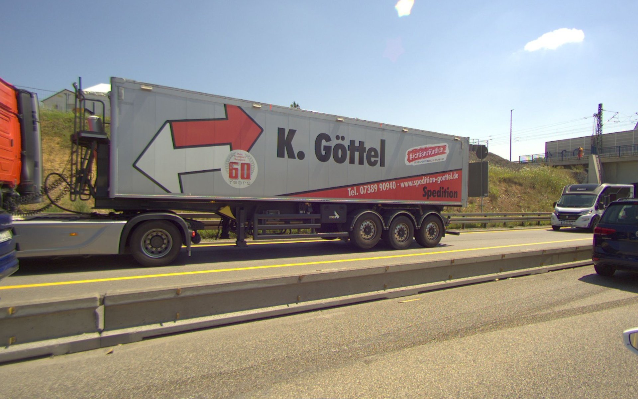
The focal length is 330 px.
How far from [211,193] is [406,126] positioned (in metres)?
6.18

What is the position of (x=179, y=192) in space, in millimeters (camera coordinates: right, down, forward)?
(-3074, -192, 7070)

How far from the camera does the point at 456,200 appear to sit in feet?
37.6

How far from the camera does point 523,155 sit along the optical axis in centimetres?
5198

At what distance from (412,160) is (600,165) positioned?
1821 inches

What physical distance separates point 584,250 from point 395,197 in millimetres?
4810

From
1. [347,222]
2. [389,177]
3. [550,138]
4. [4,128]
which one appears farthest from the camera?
[550,138]

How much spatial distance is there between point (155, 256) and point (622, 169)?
53093 mm

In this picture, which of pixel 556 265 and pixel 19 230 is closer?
pixel 19 230

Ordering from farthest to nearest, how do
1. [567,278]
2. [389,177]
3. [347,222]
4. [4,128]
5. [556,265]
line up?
[347,222], [389,177], [556,265], [567,278], [4,128]

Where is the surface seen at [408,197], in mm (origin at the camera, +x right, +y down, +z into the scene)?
(2751, -141, 10276)

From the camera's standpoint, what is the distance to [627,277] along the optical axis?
6600mm

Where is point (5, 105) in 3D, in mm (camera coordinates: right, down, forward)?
(-5575, -1627, 5764)

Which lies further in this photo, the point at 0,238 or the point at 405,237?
the point at 405,237

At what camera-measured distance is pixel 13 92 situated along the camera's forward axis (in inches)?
231

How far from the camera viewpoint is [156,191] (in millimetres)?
6866

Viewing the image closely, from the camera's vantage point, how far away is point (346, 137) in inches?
358

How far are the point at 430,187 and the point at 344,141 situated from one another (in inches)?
141

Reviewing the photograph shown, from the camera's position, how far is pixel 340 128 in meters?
8.96

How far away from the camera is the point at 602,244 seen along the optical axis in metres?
5.99

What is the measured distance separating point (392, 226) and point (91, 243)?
25.2 ft

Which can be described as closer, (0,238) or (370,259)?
(0,238)

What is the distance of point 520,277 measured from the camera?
6.51 metres
